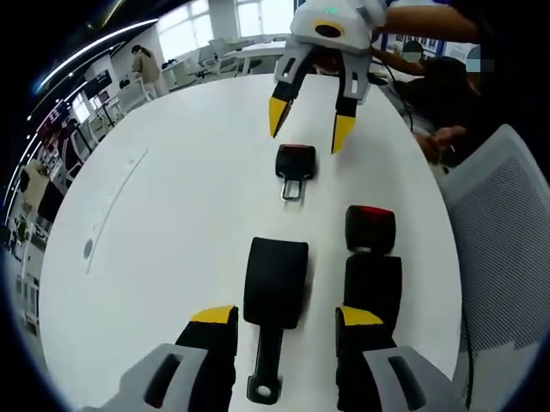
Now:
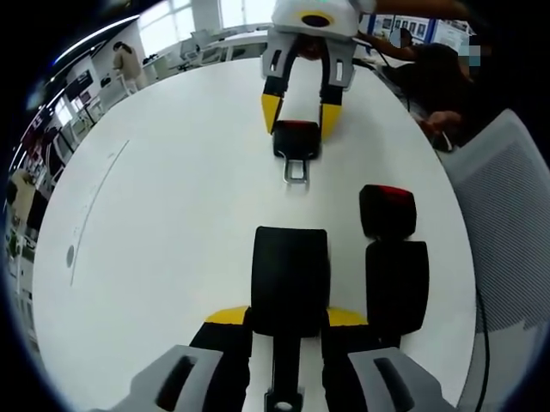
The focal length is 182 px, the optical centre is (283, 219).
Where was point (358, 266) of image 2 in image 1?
[340, 275]
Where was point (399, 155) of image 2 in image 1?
[394, 174]
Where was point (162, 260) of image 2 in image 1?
[175, 257]
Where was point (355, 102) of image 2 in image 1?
[358, 121]
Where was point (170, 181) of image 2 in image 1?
[185, 190]
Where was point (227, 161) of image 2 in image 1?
[235, 177]
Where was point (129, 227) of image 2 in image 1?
[147, 227]
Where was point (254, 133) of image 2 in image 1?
[261, 151]
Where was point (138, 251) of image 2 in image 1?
[154, 248]
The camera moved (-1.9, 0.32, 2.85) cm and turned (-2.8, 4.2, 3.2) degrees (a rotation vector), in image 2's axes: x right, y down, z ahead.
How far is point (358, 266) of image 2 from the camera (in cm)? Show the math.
Match in image 1: (340, 275)
Lens distortion: too large to triangulate
Depth ≈ 14.4 cm
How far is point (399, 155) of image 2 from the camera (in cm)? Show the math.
Match in image 1: (394, 174)
Lens distortion: too large to triangulate
Depth ≈ 20.3 cm
